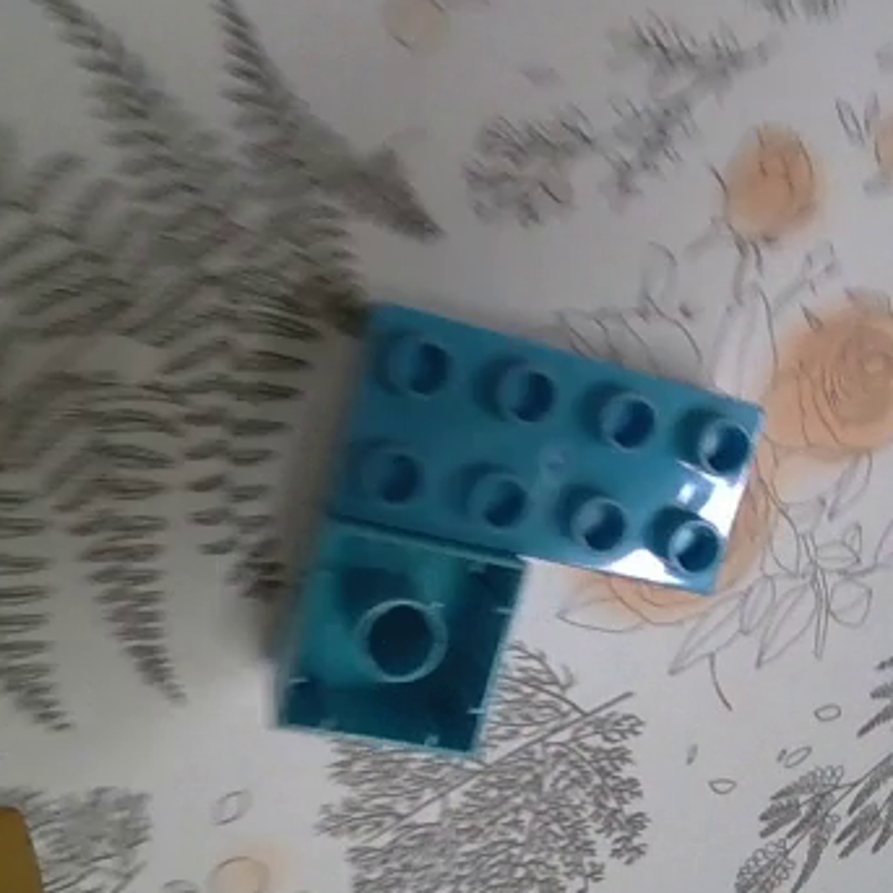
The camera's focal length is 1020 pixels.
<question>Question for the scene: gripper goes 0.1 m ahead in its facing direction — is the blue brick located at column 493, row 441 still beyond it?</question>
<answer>no</answer>
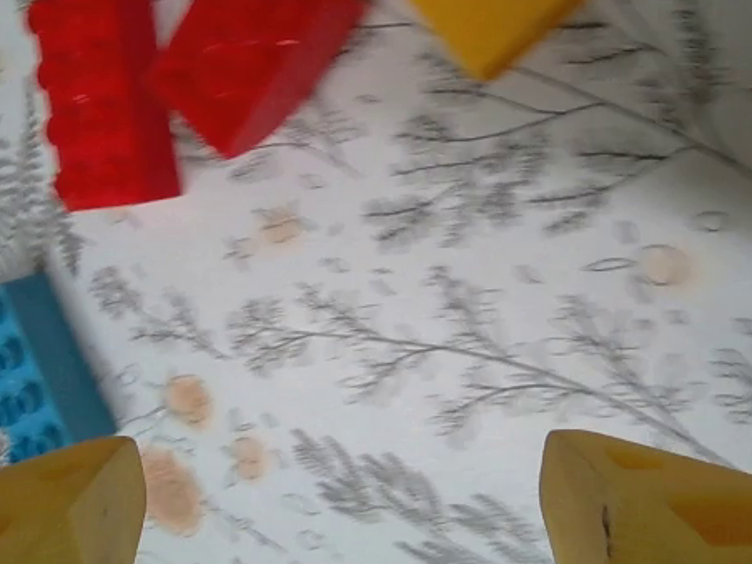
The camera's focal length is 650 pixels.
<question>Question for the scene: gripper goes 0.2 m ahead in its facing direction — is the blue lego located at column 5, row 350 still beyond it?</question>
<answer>no</answer>
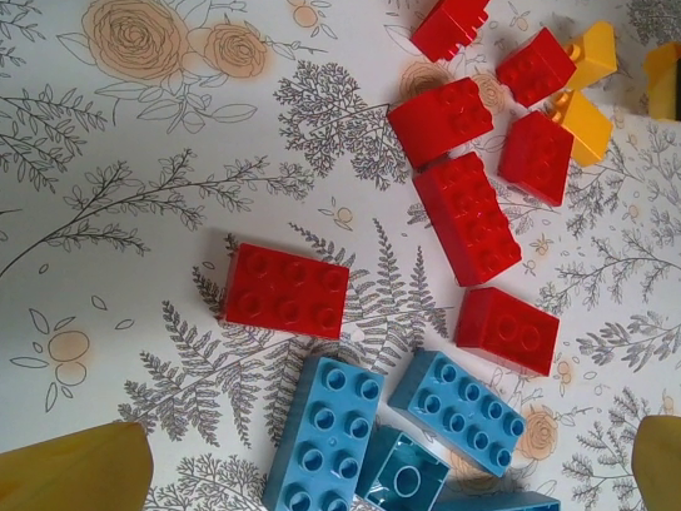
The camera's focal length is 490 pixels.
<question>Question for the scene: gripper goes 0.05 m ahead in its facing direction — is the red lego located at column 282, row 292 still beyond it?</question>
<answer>yes</answer>
